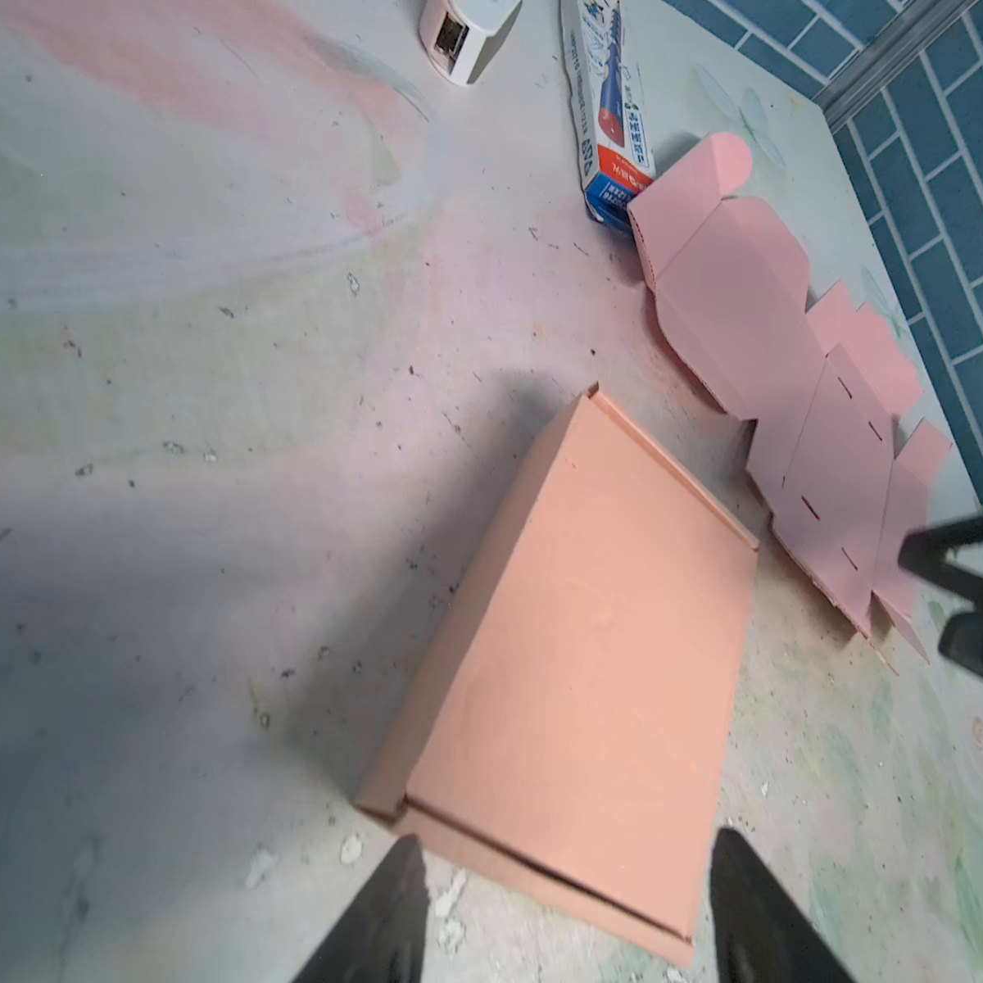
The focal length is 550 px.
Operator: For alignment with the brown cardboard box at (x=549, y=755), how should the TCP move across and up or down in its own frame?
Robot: left by 0.003 m, down by 0.035 m
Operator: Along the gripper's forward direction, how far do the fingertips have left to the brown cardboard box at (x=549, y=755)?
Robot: 0.054 m
